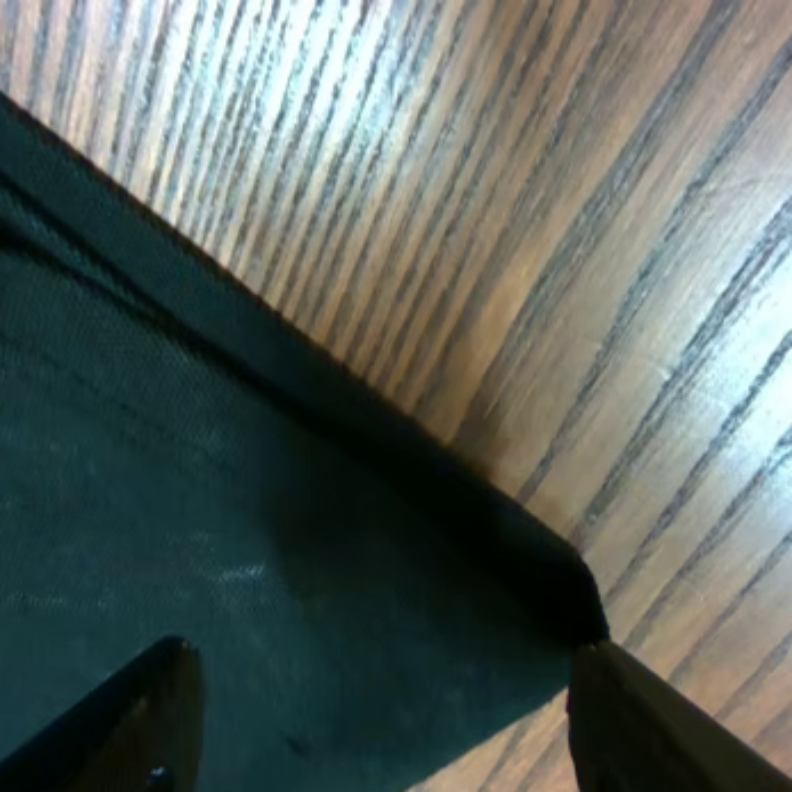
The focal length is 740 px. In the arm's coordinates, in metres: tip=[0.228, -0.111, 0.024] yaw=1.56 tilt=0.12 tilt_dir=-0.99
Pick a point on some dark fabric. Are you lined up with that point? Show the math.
Dark fabric: at (21, 464)
Where the gripper would land: (402, 532)
Offset right in the image ≈ -0.065 m
Offset up in the image ≈ 0.008 m
Image right, in the arm's axes = (cos(yaw), sin(yaw)) = (cos(1.56), sin(1.56)) = (0.011, 1.000)
Image up, in the arm's axes = (-sin(yaw), cos(yaw)) = (-1.000, 0.011)
Move = offset right × image right + offset up × image up = -0.065 × (0.011, 1.000) + 0.008 × (-1.000, 0.011) = (-0.009, -0.065) m
New position = tip + move = (0.228, -0.111) + (-0.009, -0.065) = (0.219, -0.176) m
Length of the move = √((-0.009)² + (-0.065)²) = 0.066 m
Lined up (within 0.02 m)? 0.066 ≥ 0.02, so no
